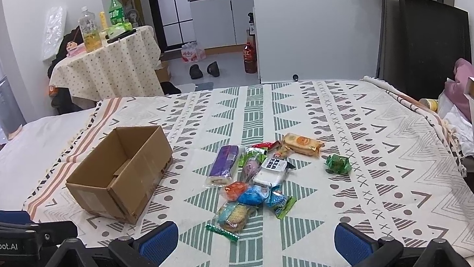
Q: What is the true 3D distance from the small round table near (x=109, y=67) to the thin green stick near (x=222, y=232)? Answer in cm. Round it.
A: 96
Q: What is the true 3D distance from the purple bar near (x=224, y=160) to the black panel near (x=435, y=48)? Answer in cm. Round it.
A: 82
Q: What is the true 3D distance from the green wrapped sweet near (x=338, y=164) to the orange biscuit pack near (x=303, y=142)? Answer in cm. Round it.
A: 10
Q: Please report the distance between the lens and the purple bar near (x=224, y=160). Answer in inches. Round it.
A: 20
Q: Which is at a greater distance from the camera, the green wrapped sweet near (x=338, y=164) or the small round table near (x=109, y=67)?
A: small round table
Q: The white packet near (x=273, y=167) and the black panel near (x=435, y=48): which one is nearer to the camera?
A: white packet
